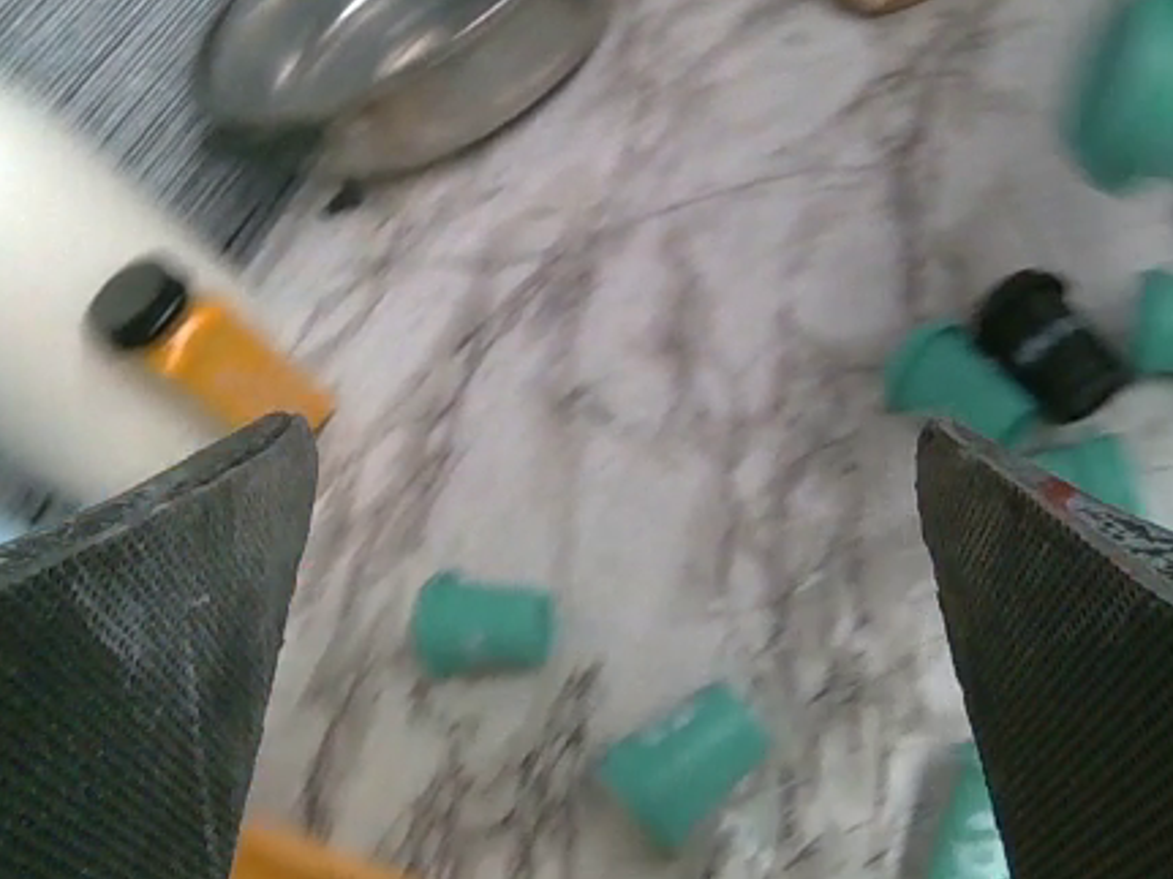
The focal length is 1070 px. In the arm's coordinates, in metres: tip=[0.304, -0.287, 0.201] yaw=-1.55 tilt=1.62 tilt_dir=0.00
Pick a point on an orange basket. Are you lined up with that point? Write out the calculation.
Orange basket: at (300, 866)
Spot straight below the gripper: (906, 828)
Gap right in the picture ≈ -0.146 m
Gap up in the picture ≈ -0.008 m
Picture right, in the arm's axes = (cos(yaw), sin(yaw)) = (cos(-1.55), sin(-1.55)) = (0.021, -1.000)
Picture up, in the arm's axes = (-sin(yaw), cos(yaw)) = (1.000, 0.021)
Move = gap right × picture right + gap up × picture up = -0.146 × (0.021, -1.000) + (-0.008) × (1.000, 0.021) = (-0.011, 0.146) m
New position = tip + move = (0.304, -0.287) + (-0.011, 0.146) = (0.293, -0.141) m
Length of the move = √((-0.011)² + 0.146²) = 0.146 m
Lined up (within 0.02 m)? 0.146 ≥ 0.02, so no
